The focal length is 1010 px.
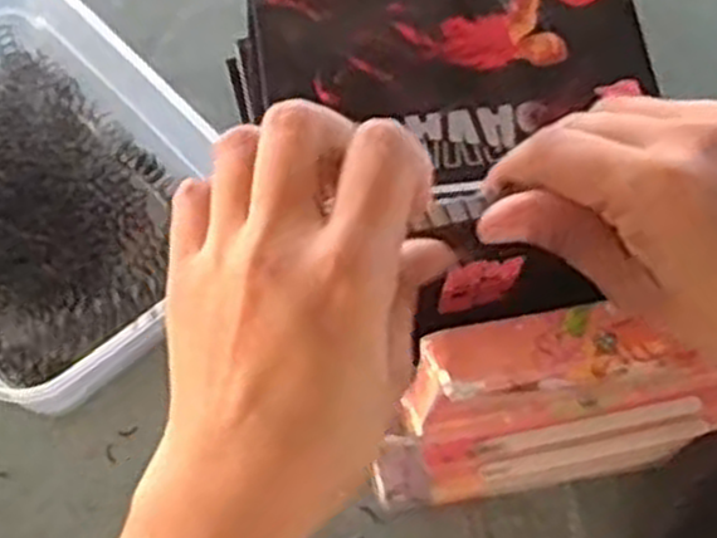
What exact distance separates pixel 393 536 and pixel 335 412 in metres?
0.219

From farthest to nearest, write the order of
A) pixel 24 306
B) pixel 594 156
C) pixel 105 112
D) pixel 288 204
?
pixel 105 112, pixel 24 306, pixel 594 156, pixel 288 204

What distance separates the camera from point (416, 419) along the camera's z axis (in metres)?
0.455

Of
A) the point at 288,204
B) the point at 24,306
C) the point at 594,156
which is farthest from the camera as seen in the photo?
the point at 24,306

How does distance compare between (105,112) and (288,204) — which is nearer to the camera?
(288,204)

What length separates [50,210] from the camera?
500mm

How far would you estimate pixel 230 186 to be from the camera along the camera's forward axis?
0.935 feet

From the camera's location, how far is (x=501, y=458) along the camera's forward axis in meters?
0.456

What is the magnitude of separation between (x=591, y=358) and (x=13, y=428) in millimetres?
272

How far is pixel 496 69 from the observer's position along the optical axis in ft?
1.759

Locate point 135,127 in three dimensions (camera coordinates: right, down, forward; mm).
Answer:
(-117, -73, 528)

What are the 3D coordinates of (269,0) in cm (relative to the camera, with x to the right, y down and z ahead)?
(-4.8, -14.0, 54.7)

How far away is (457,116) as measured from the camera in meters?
0.521

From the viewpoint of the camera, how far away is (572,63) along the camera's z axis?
1.777ft

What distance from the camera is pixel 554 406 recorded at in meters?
0.456

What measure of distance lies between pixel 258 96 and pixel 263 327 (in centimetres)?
29.5

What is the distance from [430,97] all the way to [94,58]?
17.1 cm

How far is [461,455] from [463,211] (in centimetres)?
16.7

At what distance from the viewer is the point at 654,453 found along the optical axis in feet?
1.498

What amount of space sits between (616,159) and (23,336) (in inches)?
12.06

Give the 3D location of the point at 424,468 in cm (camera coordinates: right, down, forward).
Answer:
(3.0, 9.1, 45.5)
